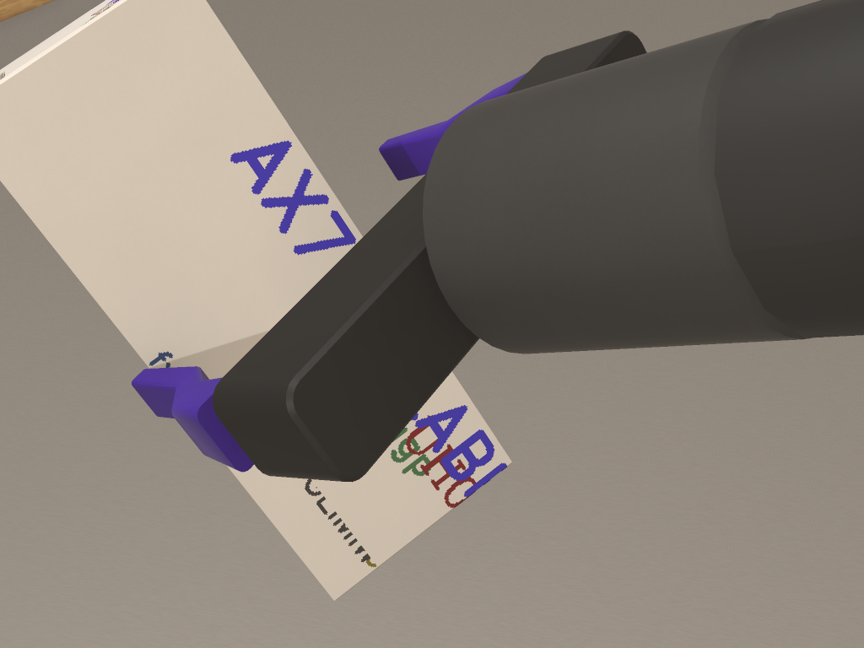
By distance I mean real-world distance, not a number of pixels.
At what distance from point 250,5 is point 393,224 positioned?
9.228 ft

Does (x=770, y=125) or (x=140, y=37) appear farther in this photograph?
(x=140, y=37)

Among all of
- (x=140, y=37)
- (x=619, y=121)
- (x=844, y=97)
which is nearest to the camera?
(x=844, y=97)

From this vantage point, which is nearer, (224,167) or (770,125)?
(770,125)

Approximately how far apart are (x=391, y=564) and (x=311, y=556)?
116.3cm

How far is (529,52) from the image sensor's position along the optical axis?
2.674 m

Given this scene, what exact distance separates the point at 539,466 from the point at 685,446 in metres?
0.211

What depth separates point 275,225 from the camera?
303 mm

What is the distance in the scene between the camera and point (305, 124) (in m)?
2.412

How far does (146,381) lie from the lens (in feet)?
0.953

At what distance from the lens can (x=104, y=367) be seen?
1.788 m

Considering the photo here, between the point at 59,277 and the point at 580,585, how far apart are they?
1.073 metres

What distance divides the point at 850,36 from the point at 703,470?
1.470m

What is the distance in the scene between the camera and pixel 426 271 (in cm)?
24.3

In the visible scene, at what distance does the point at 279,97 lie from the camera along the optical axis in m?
2.513

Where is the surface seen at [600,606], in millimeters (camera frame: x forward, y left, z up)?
(1408, -206, -345)

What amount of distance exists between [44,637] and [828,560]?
975 millimetres

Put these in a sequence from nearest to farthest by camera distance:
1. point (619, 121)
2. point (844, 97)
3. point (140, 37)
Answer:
point (844, 97) → point (619, 121) → point (140, 37)

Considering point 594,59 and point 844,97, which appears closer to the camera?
point 844,97

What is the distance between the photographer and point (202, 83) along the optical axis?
28.8 cm

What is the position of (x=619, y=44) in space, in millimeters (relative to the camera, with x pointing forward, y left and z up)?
(290, -47, 70)

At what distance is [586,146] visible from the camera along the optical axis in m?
0.207

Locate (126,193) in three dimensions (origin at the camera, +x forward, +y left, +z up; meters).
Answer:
(0.288, 0.076, 0.033)
